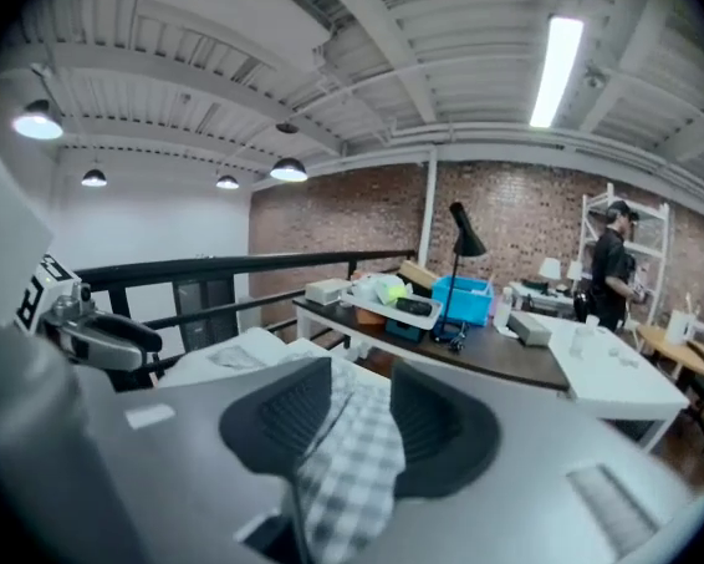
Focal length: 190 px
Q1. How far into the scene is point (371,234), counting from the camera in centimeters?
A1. About 316 cm.

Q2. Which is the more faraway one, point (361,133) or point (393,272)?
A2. Point (361,133).

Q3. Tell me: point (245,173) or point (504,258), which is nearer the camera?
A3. Point (504,258).

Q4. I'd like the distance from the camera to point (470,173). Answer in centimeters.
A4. About 208 cm.

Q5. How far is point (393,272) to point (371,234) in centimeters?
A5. About 113 cm.

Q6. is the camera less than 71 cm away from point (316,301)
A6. No.

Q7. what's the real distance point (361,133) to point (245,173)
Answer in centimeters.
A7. About 433 cm.

